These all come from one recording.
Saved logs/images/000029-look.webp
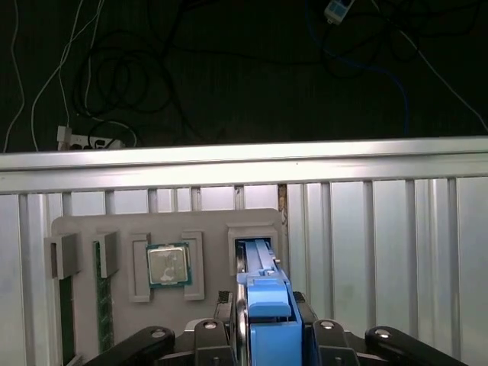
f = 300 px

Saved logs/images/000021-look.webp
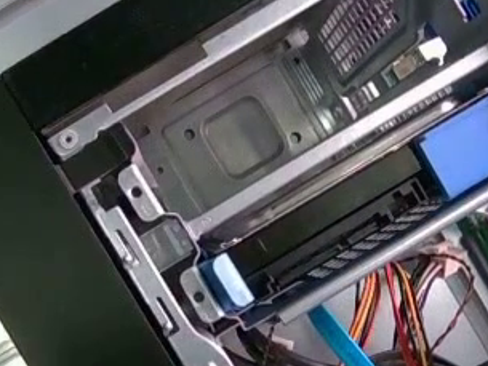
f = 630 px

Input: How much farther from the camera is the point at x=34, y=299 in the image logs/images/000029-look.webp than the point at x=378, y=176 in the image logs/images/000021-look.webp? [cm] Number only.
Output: 7.5
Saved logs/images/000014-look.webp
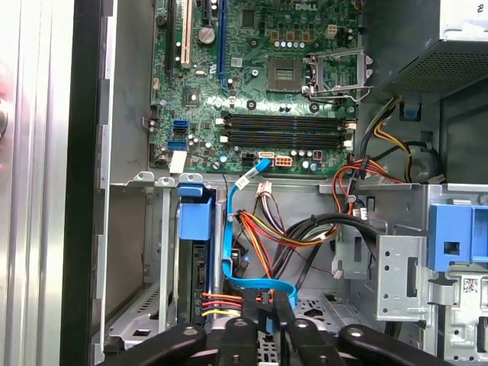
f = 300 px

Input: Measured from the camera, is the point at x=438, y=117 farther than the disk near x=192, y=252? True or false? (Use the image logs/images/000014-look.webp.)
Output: True
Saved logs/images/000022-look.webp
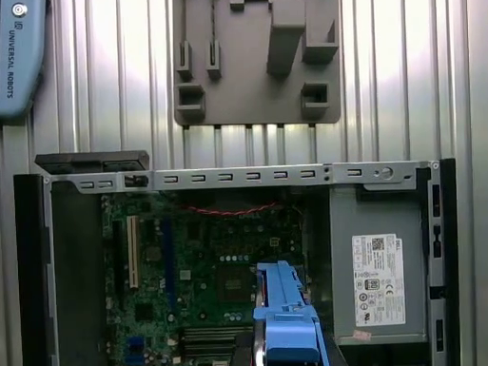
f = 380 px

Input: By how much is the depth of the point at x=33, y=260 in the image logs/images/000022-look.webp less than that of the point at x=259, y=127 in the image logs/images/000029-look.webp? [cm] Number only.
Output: 79.0
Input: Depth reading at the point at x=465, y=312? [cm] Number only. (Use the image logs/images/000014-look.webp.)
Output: 21.0
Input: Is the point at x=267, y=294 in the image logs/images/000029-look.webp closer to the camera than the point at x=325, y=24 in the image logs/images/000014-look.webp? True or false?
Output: True
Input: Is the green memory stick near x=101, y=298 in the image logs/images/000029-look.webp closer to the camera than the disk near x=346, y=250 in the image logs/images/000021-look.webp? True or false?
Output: False
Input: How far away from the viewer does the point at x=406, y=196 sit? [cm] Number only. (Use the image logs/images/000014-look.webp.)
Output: 24.1
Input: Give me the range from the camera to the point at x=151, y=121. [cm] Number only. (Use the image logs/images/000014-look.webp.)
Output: 34.8
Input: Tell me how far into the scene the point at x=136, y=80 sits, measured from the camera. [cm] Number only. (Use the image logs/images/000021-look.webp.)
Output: 17.8
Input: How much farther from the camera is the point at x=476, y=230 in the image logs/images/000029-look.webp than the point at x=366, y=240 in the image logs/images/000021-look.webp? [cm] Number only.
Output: 8.0
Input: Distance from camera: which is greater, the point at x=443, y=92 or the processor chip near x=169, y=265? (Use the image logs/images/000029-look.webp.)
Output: point at x=443, y=92
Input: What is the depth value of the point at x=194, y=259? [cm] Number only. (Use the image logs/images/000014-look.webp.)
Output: 22.2
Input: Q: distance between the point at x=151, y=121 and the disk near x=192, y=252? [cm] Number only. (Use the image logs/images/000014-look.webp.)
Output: 19.0
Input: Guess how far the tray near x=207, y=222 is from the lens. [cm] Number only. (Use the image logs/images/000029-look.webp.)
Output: 26.8
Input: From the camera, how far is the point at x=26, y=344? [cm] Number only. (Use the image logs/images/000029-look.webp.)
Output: 27.4
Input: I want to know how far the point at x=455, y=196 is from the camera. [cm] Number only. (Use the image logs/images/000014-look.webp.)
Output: 21.0
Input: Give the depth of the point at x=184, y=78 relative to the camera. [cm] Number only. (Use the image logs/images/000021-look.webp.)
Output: 18.1
